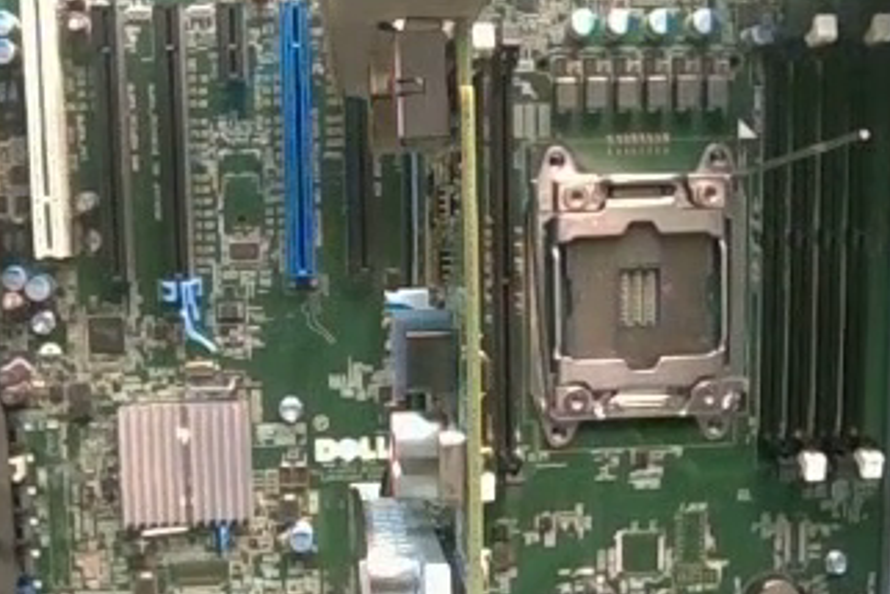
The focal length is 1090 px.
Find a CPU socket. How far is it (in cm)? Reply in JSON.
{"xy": [634, 335], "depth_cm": 37.5}
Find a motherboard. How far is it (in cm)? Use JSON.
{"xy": [230, 274], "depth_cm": 36.8}
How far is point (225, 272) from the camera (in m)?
0.368
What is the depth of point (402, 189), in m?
0.365
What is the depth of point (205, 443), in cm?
37.0
